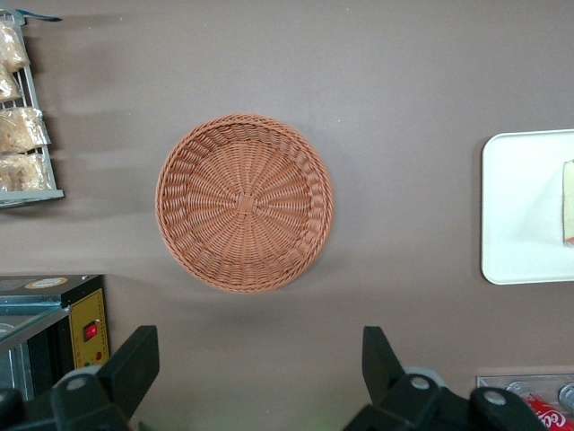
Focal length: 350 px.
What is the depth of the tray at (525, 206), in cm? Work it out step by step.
Real size ~ 26.5 cm
Edge pixels: (527, 132), (527, 283)
Apparent size = 283 - 132 = 151 px
Depth = focal length * real size / apparent size = 350 * 26.5 / 151 = 61.4 cm
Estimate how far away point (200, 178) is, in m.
0.609
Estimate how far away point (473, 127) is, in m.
0.594
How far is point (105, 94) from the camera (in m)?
0.606
